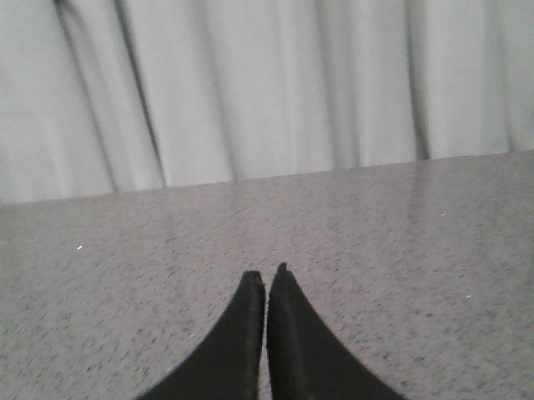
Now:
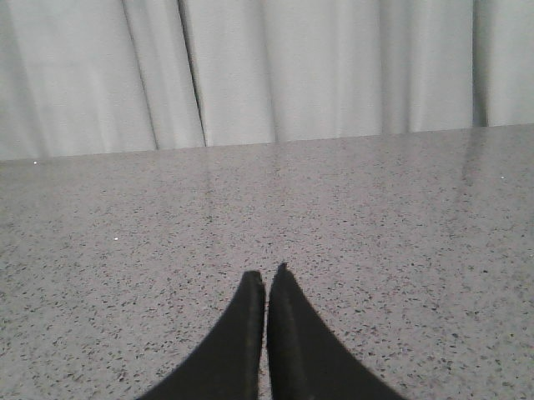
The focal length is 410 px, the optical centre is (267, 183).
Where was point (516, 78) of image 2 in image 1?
[452, 115]
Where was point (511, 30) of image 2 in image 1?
[445, 72]
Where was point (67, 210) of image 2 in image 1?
[25, 266]
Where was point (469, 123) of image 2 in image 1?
[413, 157]
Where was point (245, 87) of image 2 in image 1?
[203, 129]
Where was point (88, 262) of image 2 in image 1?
[50, 325]
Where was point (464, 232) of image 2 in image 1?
[410, 271]
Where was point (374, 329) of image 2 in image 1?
hidden
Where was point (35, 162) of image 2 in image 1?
out of view
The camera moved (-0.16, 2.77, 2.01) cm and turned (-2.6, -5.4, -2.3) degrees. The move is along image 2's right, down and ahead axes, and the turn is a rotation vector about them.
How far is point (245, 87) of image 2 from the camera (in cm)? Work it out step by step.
Match in image 1: (203, 129)
Lens distortion: small
With the camera's turn undone = (203, 129) rotated by (2.6, 5.4, 2.3) degrees = (244, 109)
Disparity in y = 109 − 87 = 22 px
Pixels from centre = 109 − 183 = -74 px
Depth = (focal length × move down − pixels from centre × move ahead) / disparity = (410 × 2.77 − (-74) × 2.01) / 22 = (1135.7 − (-148.74)) / 22 = 1284.44 / 22 = 58.4 cm
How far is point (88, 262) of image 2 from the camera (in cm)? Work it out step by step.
Match in image 1: (50, 325)
Lens distortion: small
With the camera's turn undone = (50, 325) rotated by (2.6, 5.4, 2.3) degrees = (95, 291)
Disparity in y = 291 − 262 = 29 px
Pixels from centre = 291 − 183 = 108 px
Depth = (focal length × move down − pixels from centre × move ahead) / disparity = (410 × 2.77 − 108 × 2.01) / 29 = (1135.7 − 217.08) / 29 = 918.62 / 29 = 31.7 cm
